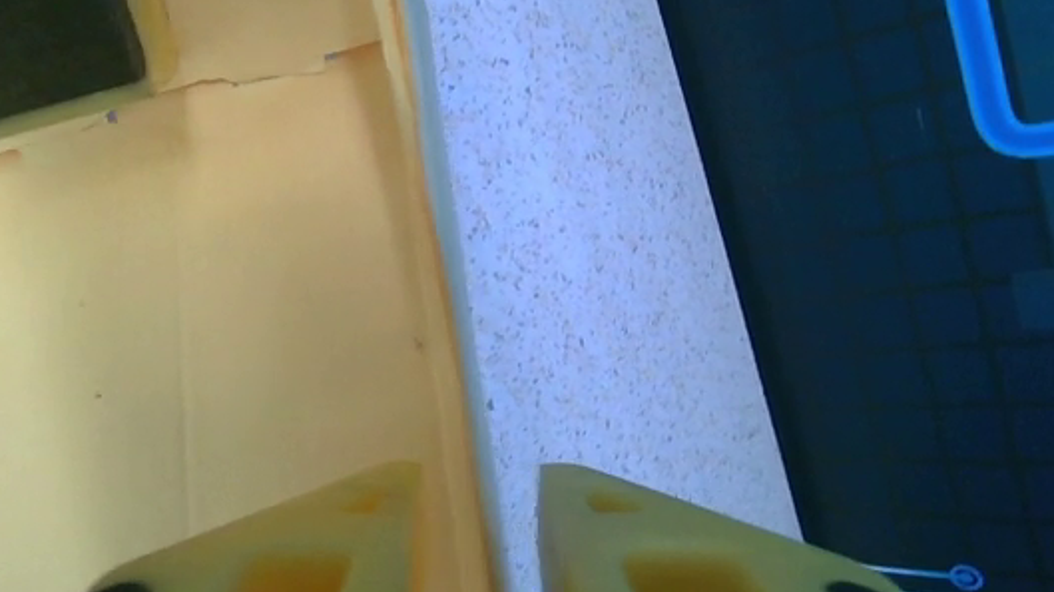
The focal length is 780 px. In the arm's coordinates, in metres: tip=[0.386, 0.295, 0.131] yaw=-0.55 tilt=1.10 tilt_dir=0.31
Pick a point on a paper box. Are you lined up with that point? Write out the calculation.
Paper box: at (190, 323)
Going straight down, the gripper lands at: (219, 486)
Offset right in the image ~ -0.004 m
Offset up in the image ~ 0.027 m
Image right, in the arm's axes = (cos(yaw), sin(yaw)) = (cos(-0.55), sin(-0.55)) = (0.853, -0.523)
Image up, in the arm's axes = (-sin(yaw), cos(yaw)) = (0.523, 0.853)
Move = offset right * image right + offset up * image up = -0.004 * (0.853, -0.523) + 0.027 * (0.523, 0.853) = (0.011, 0.025) m
New position = tip + move = (0.386, 0.295) + (0.011, 0.025) = (0.397, 0.320) m
Distance to move = sqrt(0.011**2 + 0.025**2) = 0.027 m
Lined up (within 0.02 m)? 0.027 >= 0.02, so no
